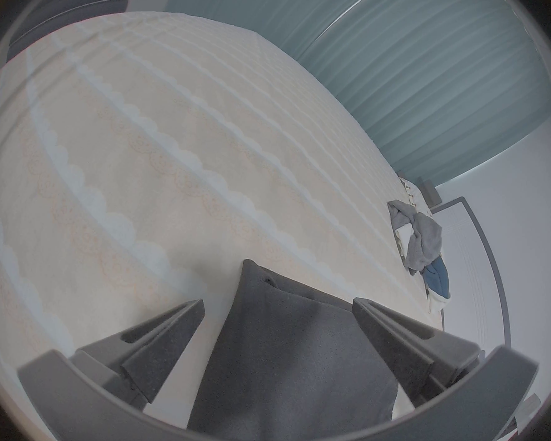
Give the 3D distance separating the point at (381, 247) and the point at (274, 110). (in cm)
Around 33.2 cm, point to point.

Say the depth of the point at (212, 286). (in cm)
I'd estimate 10.0 cm.

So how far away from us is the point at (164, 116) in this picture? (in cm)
About 12.2 cm.

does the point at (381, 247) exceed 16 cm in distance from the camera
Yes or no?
yes

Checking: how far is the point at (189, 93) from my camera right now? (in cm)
That's 15.1 cm.

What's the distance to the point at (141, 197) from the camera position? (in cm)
Somewhere near 9.2 cm.

